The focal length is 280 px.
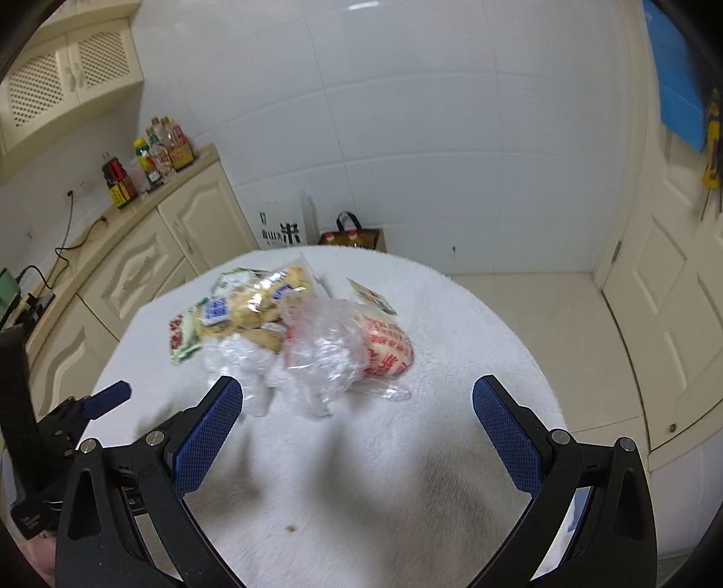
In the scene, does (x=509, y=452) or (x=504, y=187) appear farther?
(x=504, y=187)

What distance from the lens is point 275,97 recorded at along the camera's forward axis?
0.77 meters

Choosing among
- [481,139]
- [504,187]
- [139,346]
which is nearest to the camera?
[139,346]

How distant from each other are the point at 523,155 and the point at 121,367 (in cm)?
121.0

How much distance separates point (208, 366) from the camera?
0.679ft

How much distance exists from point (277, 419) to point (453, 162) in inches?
37.89

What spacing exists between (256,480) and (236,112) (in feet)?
3.66

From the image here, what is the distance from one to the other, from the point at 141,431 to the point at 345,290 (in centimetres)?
27.8

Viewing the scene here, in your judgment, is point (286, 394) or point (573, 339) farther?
point (573, 339)

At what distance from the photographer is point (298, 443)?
18.3 centimetres

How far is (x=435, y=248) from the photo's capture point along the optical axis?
114.1 cm

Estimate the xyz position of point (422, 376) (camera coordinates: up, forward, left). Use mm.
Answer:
(-60, 202, -52)

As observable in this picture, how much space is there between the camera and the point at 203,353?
213mm

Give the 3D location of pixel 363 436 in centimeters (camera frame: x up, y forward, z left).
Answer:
(-9.7, 17.8, -0.7)

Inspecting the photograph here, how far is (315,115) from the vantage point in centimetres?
80.9

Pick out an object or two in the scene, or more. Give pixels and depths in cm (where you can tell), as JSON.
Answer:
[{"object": "white counter", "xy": [452, 362], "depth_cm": 20.4}, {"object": "crinkly clear bag", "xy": [326, 358]}]

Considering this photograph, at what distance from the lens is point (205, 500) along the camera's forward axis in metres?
0.15

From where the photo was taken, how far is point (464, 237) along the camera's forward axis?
1074 mm
